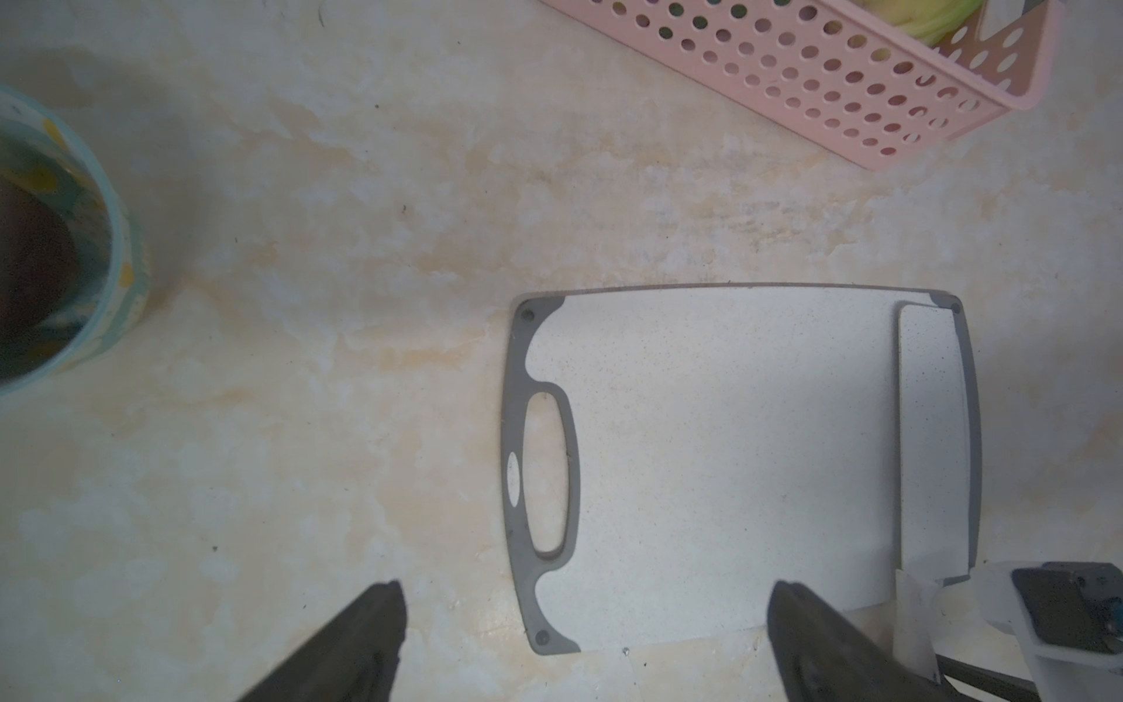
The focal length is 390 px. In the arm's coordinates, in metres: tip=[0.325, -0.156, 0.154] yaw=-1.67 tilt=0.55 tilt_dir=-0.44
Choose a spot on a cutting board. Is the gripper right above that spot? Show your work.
Cutting board: pixel (727, 393)
Where the gripper would land: (521, 465)
Error right in the picture ≈ 0.131 m
Error up in the picture ≈ 0.037 m
Picture right, in the arm's axes = (cos(yaw), sin(yaw)) = (cos(-1.67), sin(-1.67)) = (-0.099, -0.995)
Picture up, in the arm's axes = (-sin(yaw), cos(yaw)) = (0.995, -0.099)
Move = error right × picture right + error up × picture up = 0.131 × (-0.099, -0.995) + 0.037 × (0.995, -0.099) = (0.024, -0.134) m
Goal = tip + move = (0.325, -0.156) + (0.024, -0.134) = (0.349, -0.290) m
Distance to move = √(0.024² + (-0.134)²) = 0.136 m
Lined up (within 0.02 m)? 0.136 ≥ 0.02, so no
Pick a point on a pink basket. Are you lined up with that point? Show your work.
Pink basket: pixel (809, 62)
Where the gripper would land: (521, 465)
Error right in the picture ≈ 0.148 m
Error up in the picture ≈ 0.205 m
Picture right, in the arm's axes = (cos(yaw), sin(yaw)) = (cos(-1.67), sin(-1.67)) = (-0.099, -0.995)
Picture up, in the arm's axes = (-sin(yaw), cos(yaw)) = (0.995, -0.099)
Move = error right × picture right + error up × picture up = 0.148 × (-0.099, -0.995) + 0.205 × (0.995, -0.099) = (0.189, -0.168) m
Goal = tip + move = (0.325, -0.156) + (0.189, -0.168) = (0.514, -0.324) m
Distance to move = √(0.189² + (-0.168)²) = 0.253 m
Lined up (within 0.02 m)? 0.253 ≥ 0.02, so no
